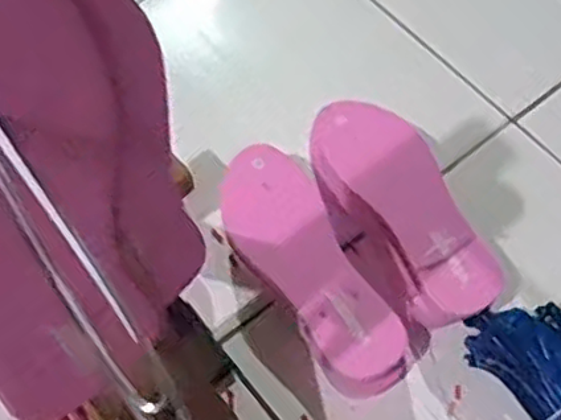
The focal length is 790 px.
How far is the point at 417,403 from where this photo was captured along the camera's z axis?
0.699 meters

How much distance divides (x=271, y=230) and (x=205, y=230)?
0.109m

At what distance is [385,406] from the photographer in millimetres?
698

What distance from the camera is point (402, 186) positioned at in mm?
704

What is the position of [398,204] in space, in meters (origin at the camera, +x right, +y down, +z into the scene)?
(0.106, -0.005, 0.703)

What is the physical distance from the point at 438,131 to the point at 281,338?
0.308 meters

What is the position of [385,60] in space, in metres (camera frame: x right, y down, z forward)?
(0.120, -0.172, 0.901)

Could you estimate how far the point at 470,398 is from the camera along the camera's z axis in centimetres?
70.0

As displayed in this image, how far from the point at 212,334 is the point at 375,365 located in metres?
0.166

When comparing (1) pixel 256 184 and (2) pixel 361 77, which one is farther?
(2) pixel 361 77

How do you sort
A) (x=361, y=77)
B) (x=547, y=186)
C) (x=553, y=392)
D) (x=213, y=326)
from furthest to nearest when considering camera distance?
(x=361, y=77)
(x=547, y=186)
(x=213, y=326)
(x=553, y=392)

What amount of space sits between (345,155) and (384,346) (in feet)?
0.612

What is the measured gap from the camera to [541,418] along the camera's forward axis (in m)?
0.670

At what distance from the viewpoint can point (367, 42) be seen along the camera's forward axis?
909mm

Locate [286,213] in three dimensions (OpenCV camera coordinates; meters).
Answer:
(0.005, 0.003, 0.703)

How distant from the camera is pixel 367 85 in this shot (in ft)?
2.988

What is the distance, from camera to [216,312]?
0.741 m

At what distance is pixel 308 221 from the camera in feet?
2.319

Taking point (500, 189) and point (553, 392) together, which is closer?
point (553, 392)

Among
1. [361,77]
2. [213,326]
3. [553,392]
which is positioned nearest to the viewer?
[553,392]

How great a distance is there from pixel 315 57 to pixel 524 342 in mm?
424

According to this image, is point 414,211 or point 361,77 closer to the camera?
point 414,211

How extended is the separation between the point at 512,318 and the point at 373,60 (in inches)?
14.00
